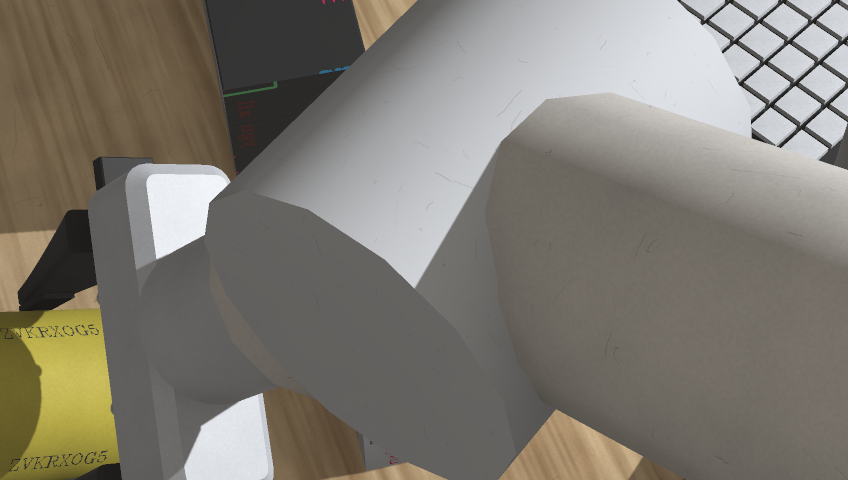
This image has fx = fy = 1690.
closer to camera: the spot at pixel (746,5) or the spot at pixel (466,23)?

The spot at pixel (466,23) is nearer the lens.

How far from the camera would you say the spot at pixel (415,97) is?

It's 35.4 centimetres away.

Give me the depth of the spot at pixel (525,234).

It's about 33.3 centimetres away.

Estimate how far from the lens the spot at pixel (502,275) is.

It's roughly 33.8 centimetres from the lens.

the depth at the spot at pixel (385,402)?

It's about 38.2 centimetres away.

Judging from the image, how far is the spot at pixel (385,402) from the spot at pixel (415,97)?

Somewhere around 7.3 centimetres.

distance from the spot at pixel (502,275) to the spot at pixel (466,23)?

That's roughly 6.3 centimetres.

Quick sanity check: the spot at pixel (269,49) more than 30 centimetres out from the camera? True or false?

True

